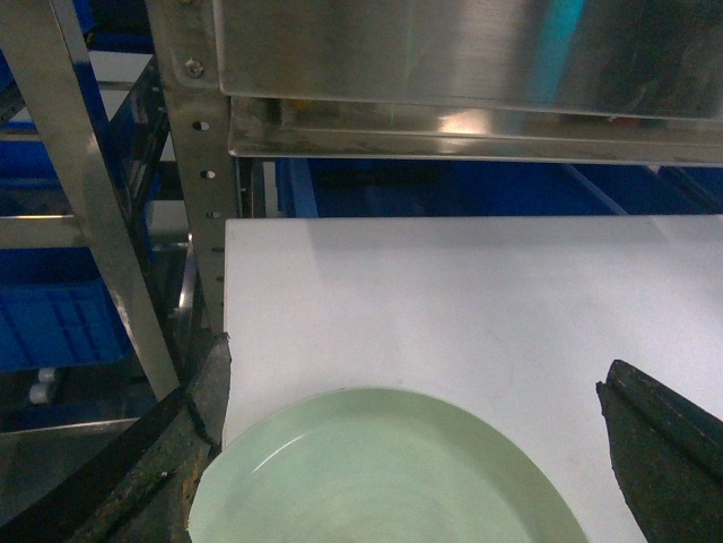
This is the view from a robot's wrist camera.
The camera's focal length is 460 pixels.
end effector to the steel rack post located at (85, 214) axial: 28.2 centimeters.
lateral gap to the steel rack post located at (85, 214): 24.8 centimeters to the left.
